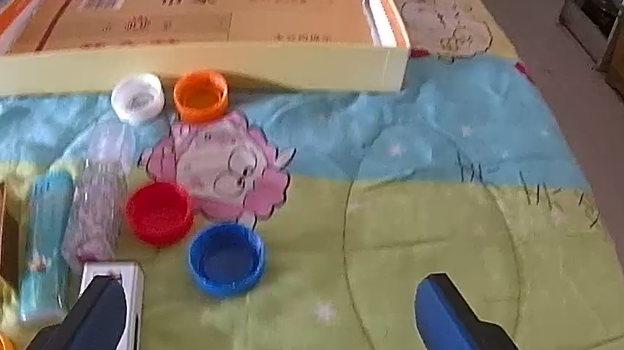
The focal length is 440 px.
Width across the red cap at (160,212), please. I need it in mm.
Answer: Approximately 31 mm.
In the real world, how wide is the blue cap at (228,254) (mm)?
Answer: Approximately 32 mm.
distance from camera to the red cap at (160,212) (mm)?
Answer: Approximately 203 mm.
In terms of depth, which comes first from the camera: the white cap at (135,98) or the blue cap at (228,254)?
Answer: The blue cap.
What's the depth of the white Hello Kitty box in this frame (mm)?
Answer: Approximately 330 mm.
